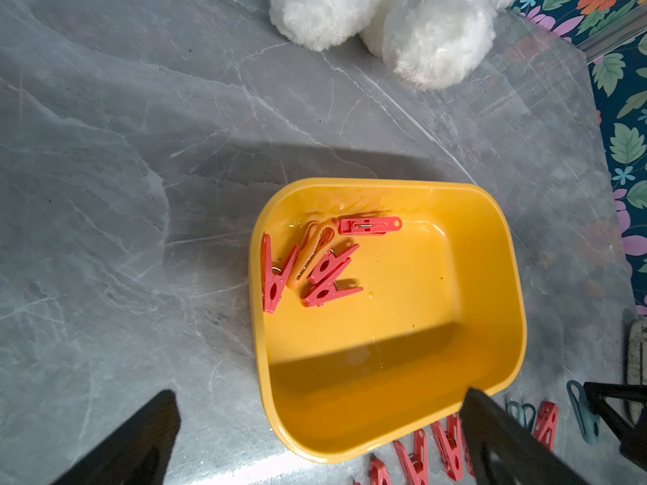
> TCP to the white plush, side/vertical/depth components, in inches? Round it. Number only. Positive means right and up and forward.
3, 5, 7
> Gripper needs to go left or right to reach the yellow storage box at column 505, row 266?
right
> Robot, how far forward along the gripper's pointing direction is the yellow storage box from your fingertips, in inches? Round it. Number only.
6
